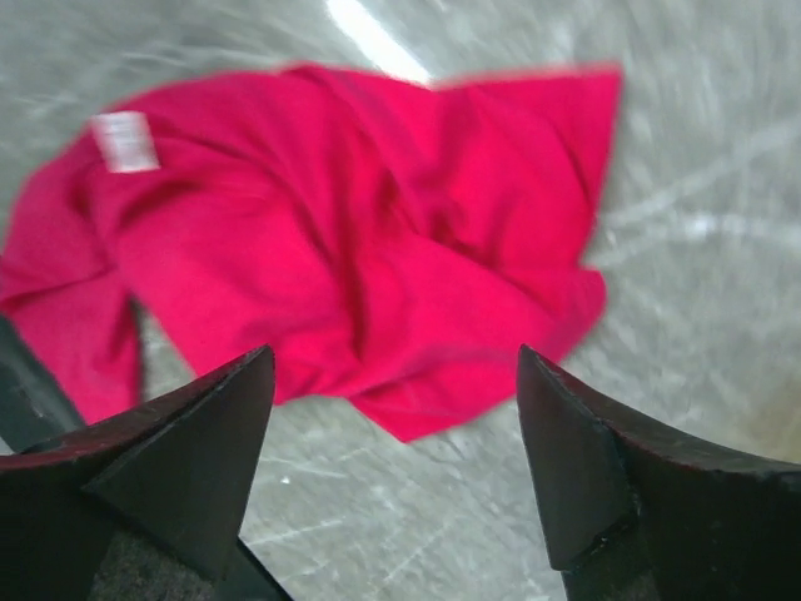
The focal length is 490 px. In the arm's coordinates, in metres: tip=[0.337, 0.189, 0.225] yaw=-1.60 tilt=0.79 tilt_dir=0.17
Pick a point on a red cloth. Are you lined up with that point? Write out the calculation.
Red cloth: at (373, 226)
Where the gripper would land, going straight down: (457, 300)
Error right in the image ≈ -0.063 m
Error up in the image ≈ 0.048 m
Image right, in the arm's axes = (cos(yaw), sin(yaw)) = (cos(-1.60), sin(-1.60)) = (-0.029, -1.000)
Image up, in the arm's axes = (-sin(yaw), cos(yaw)) = (1.000, -0.029)
Move = error right × image right + error up × image up = -0.063 × (-0.029, -1.000) + 0.048 × (1.000, -0.029) = (0.050, 0.062) m
Target = tip + move = (0.337, 0.189) + (0.050, 0.062) = (0.387, 0.251) m
Distance to move = √(0.050² + 0.062²) = 0.080 m
Lined up (within 0.02 m)? 0.080 ≥ 0.02, so no
